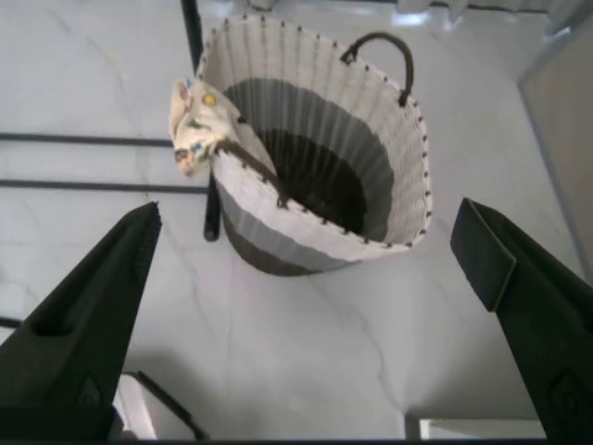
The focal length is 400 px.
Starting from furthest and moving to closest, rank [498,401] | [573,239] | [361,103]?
[573,239]
[498,401]
[361,103]

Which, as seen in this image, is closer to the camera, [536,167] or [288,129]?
[288,129]

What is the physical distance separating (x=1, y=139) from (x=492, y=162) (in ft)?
4.682

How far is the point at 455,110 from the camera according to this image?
1.298 meters

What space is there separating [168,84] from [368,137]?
2.252ft

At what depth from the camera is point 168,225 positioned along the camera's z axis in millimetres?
1033

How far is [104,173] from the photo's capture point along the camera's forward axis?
42.20 inches

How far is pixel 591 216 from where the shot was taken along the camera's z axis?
3.700 feet

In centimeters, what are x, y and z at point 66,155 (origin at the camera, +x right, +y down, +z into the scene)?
(-64.1, -18.7, 107.6)

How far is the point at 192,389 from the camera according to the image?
906 mm

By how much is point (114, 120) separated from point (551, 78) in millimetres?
1321

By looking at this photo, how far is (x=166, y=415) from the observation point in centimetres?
65.8

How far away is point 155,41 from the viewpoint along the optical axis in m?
1.258

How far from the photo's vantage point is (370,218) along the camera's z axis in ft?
2.910

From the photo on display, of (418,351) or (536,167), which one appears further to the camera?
(536,167)

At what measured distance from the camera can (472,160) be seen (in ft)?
4.059

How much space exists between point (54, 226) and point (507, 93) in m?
1.440

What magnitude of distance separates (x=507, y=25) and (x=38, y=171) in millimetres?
1623

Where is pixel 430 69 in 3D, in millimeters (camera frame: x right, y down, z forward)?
(445, -509, 1350)

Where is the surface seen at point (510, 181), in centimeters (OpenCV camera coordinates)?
(64.2, -12.4, 122.6)

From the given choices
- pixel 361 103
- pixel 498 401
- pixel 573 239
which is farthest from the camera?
pixel 573 239

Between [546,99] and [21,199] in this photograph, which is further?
[546,99]

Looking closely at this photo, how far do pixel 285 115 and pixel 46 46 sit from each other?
0.847 meters
